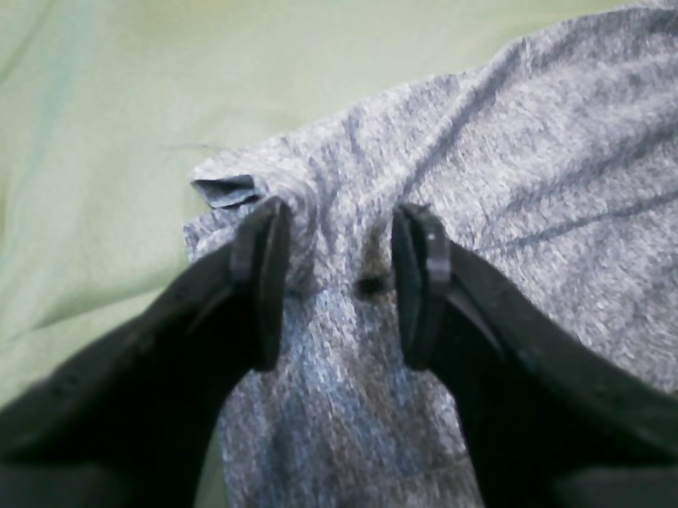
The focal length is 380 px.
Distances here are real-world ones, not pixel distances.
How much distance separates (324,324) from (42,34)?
0.638 ft

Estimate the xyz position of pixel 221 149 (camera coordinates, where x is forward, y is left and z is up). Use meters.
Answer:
(0.168, 0.051, 0.045)

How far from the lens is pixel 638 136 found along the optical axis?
14.3cm

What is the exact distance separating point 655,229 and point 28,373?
0.774 ft

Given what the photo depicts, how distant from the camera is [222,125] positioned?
0.17 m

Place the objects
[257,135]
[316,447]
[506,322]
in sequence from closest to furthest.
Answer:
[506,322]
[316,447]
[257,135]

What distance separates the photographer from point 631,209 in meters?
0.14

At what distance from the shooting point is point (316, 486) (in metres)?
0.12

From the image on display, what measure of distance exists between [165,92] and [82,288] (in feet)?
0.30

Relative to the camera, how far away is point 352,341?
0.13 metres

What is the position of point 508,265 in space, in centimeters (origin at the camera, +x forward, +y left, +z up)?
(13.5, -6.0, -0.4)

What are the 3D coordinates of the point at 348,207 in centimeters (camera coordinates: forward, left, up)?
(13.5, -0.3, 1.6)

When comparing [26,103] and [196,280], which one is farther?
[26,103]

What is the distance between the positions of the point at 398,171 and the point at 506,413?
94 mm

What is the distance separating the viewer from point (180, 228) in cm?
15.6

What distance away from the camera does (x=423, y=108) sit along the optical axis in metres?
0.15

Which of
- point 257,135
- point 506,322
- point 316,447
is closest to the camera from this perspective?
point 506,322

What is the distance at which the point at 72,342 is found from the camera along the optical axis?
0.467ft

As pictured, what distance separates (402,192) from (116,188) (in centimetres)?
11.8

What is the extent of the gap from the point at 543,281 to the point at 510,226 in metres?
0.02

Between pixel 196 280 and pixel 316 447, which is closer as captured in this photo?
pixel 196 280

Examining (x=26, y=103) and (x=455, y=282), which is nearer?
(x=455, y=282)

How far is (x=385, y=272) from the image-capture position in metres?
0.13
